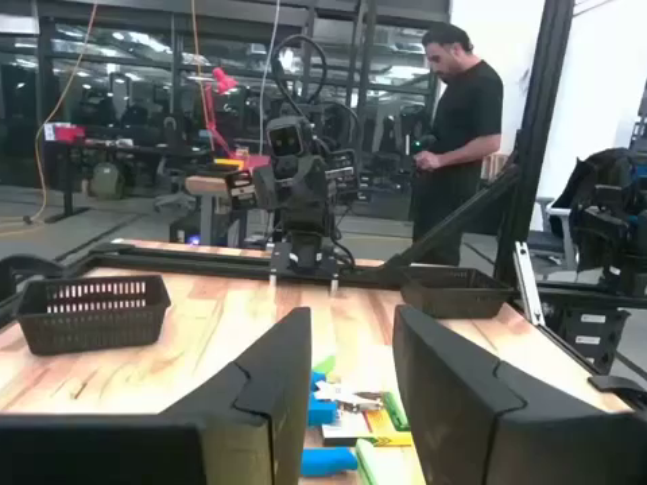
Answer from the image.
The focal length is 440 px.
1. Is the surface at (108, 136) or the surface at (334, 437) the nearer one?
The surface at (334, 437).
2. How far does the surface at (574, 131) lie from the point of view of this shot? No need to be exact.
Roughly 12ft.
3. Depth ordering question: the surface at (419, 407) in front of the surface at (392, 82) relative to the camera? (yes/no)
Yes.
4. Is the surface at (33, 222) out past 30ft from the camera? (yes/no)
No.
5. Estimate the real-world distance between the surface at (419, 407) and the surface at (334, 437). No need to be exact.
Roughly 1ft.
